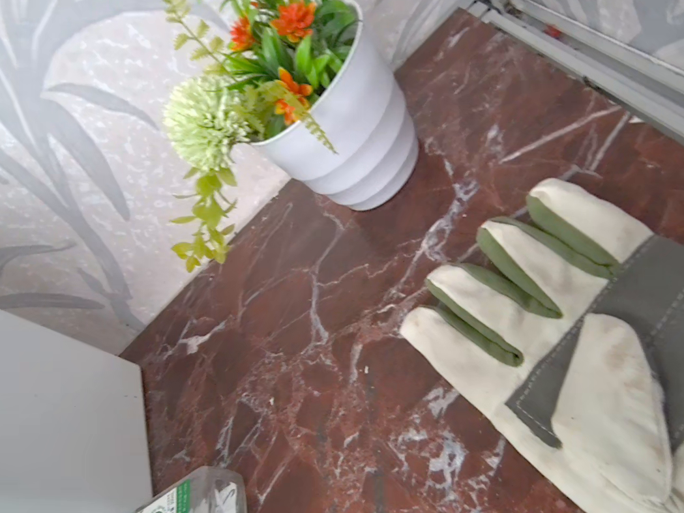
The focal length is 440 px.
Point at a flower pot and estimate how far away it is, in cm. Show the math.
Location: (362, 115)
Edge pixels: (309, 186), (396, 83)
Size in pixels = sqrt((396 - 309)**2 + (186 - 83)**2) = 135 px
Real size ~ 10.2 cm
Distance = focal length * real size / size in pixels = 440 * 10.2 / 135 = 33.2 cm
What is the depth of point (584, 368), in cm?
23.1
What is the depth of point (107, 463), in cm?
41.4
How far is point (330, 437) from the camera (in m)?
0.333
